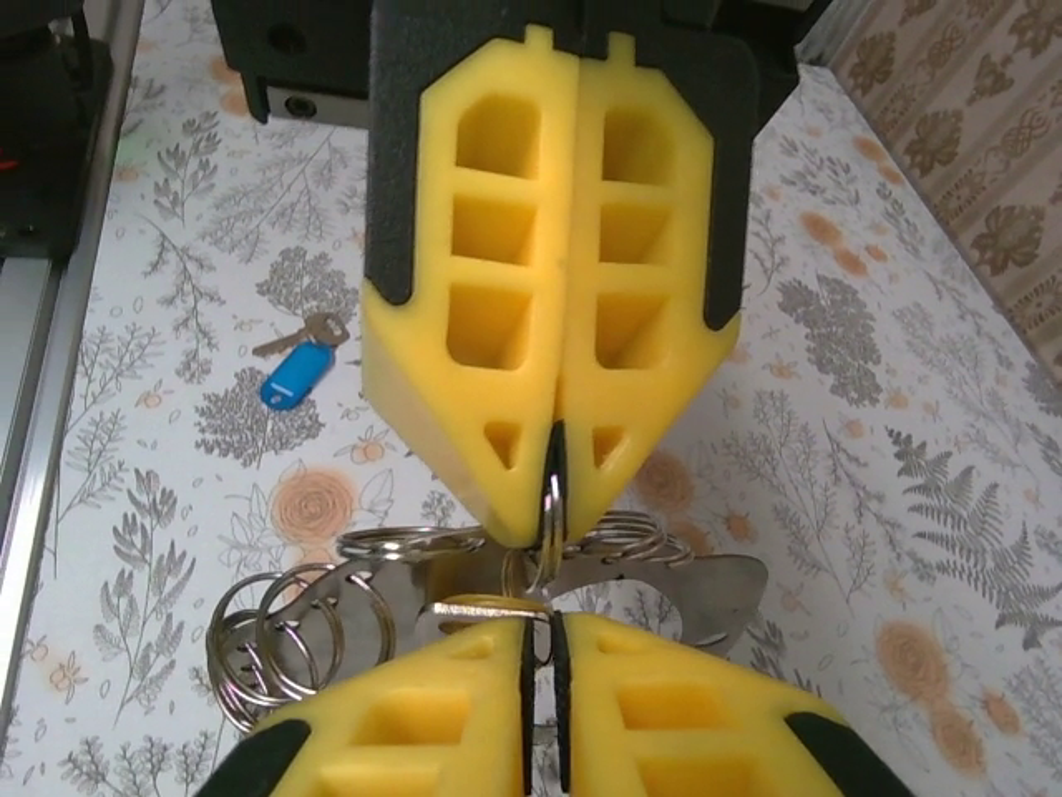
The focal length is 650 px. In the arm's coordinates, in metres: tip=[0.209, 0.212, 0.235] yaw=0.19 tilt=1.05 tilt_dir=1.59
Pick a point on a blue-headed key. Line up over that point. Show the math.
Blue-headed key: at (297, 374)
Where the gripper would land: (391, 768)
Gap right in the image ≈ -0.070 m
Gap up in the image ≈ 0.187 m
Image right, in the arm's axes = (cos(yaw), sin(yaw)) = (cos(0.19), sin(0.19)) = (0.982, 0.189)
Image up, in the arm's axes = (-sin(yaw), cos(yaw)) = (-0.189, 0.982)
Move = gap right * image right + gap up * image up = -0.070 * (0.982, 0.189) + 0.187 * (-0.189, 0.982) = (-0.104, 0.170) m
Goal = tip + move = (0.209, 0.212) + (-0.104, 0.170) = (0.105, 0.382) m
Distance to move = sqrt((-0.104)^2 + 0.170^2) = 0.199 m
Lined up before the move (within 0.02 m)? 0.199 >= 0.02, so no
